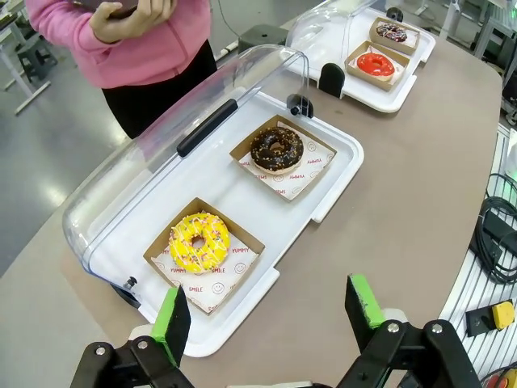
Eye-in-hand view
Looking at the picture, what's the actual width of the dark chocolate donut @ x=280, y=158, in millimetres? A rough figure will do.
92 mm
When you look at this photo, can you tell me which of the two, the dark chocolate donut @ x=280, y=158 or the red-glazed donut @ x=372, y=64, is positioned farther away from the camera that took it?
The red-glazed donut
